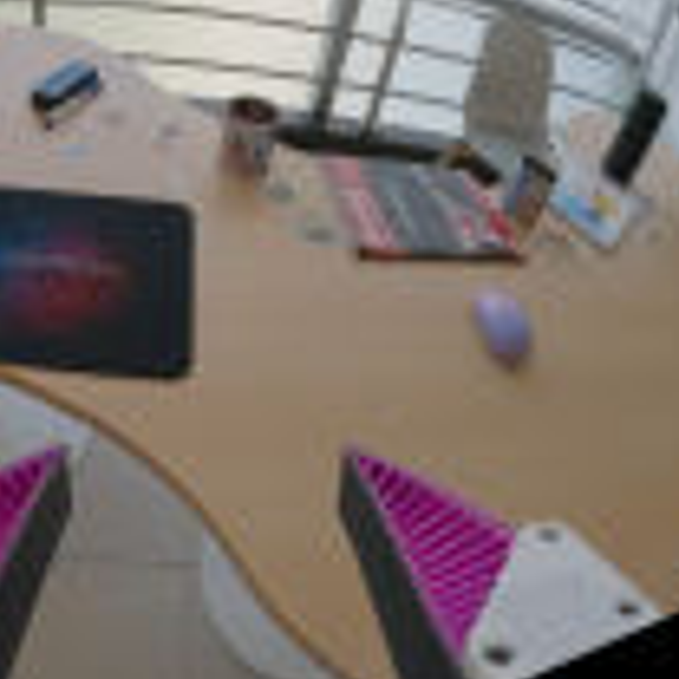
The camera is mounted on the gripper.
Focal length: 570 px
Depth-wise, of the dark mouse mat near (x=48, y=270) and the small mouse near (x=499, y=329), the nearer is the dark mouse mat.
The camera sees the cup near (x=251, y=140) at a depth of 0.679 m.
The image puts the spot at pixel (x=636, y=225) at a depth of 0.992 m.
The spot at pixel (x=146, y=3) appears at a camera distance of 1.634 m.
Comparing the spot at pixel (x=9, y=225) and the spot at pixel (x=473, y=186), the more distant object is the spot at pixel (x=473, y=186).
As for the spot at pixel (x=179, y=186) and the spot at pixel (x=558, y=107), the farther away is the spot at pixel (x=558, y=107).
